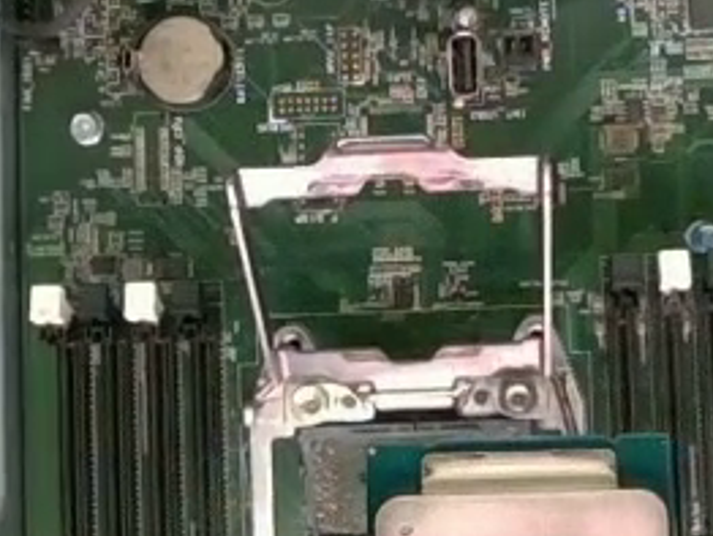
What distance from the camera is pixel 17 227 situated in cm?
25.9

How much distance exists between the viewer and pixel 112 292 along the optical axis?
24.3 cm

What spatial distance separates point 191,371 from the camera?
25.3 centimetres

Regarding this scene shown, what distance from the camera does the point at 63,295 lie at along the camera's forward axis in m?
0.242

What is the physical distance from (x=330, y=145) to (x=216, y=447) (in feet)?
0.239

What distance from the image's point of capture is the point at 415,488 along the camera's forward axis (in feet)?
0.537

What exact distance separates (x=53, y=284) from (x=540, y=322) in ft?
0.368

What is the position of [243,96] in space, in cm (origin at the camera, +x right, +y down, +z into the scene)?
(-2.6, -4.0, 25.1)

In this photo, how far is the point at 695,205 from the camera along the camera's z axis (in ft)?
0.789

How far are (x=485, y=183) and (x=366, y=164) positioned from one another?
27 mm

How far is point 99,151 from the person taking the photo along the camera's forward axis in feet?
0.840

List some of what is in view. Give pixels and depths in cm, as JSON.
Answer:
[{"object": "cover", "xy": [387, 164], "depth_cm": 24.0}]

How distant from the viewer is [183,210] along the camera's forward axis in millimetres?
254

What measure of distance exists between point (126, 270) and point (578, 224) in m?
0.104

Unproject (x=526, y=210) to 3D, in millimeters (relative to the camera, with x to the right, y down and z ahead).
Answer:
(39, -13, 244)

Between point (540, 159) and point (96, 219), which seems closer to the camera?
point (540, 159)
